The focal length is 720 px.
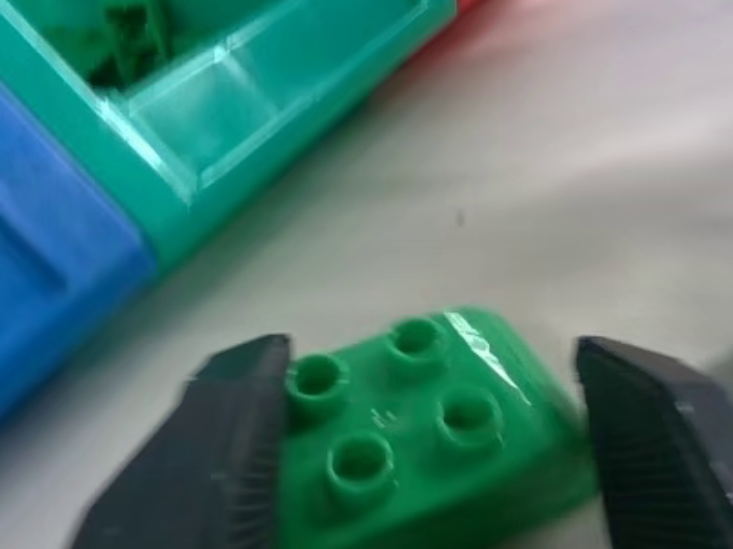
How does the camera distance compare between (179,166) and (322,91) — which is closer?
(179,166)

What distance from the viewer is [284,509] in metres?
0.09

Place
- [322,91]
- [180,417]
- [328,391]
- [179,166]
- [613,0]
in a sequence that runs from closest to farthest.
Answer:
[180,417]
[328,391]
[179,166]
[322,91]
[613,0]

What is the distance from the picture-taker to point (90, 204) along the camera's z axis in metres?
0.12

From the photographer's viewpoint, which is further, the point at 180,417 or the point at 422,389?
the point at 422,389

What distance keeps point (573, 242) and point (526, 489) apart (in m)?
0.07

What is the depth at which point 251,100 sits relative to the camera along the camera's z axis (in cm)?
14.2

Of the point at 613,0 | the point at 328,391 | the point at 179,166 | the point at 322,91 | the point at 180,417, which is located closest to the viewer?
the point at 180,417

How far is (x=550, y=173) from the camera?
174 millimetres

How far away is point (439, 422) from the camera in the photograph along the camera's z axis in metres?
0.10

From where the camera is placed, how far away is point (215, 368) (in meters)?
0.09

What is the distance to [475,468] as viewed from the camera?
9.2 cm

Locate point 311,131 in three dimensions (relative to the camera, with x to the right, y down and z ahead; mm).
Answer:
(-11, -30, 152)

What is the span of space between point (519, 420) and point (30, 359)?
0.07m

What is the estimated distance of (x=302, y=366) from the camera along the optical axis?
0.10 metres

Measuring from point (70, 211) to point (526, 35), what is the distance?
6.80 inches

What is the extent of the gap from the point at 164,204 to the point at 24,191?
21 mm

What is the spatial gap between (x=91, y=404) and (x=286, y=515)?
0.06 m

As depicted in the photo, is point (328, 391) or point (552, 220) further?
point (552, 220)

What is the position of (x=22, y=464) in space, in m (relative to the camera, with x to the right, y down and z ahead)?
(-0.060, 0.033, 0.123)

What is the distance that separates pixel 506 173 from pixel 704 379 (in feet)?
0.32

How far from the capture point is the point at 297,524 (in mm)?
90

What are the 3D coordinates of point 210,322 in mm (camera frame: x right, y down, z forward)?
(-32, 10, 147)
